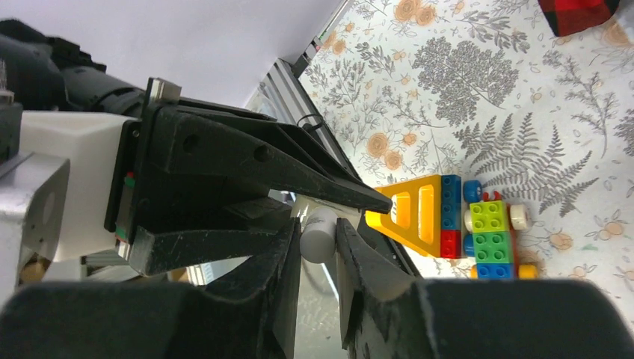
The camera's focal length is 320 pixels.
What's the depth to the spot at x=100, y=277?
208.4 cm, roughly.
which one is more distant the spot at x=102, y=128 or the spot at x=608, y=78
The spot at x=608, y=78 is further away.
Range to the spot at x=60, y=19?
Somewhere near 51.8 cm.
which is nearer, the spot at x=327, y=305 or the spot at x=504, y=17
Should be the spot at x=504, y=17.
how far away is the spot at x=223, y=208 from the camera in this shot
17.1 cm or so.
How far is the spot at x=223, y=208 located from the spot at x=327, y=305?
Roughly 41.1 cm.
